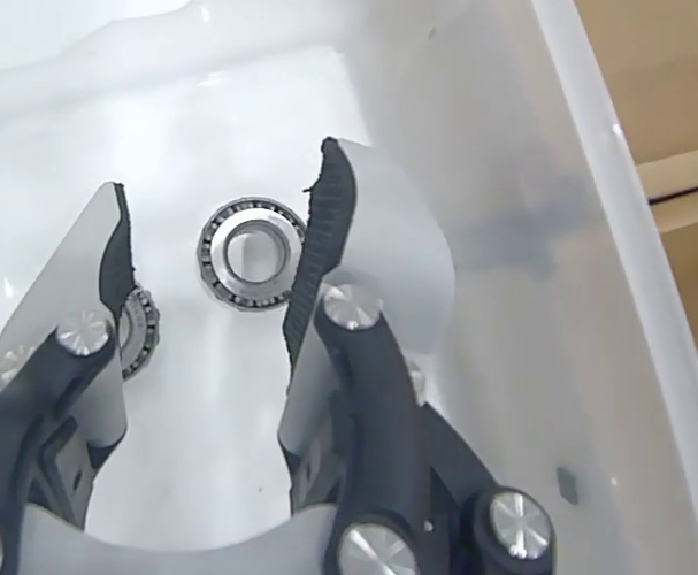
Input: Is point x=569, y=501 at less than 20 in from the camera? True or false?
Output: true
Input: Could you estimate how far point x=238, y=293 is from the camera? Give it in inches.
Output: 7.1 in
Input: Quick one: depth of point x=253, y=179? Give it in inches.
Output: 7.8 in
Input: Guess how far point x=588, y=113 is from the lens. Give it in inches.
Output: 4.8 in
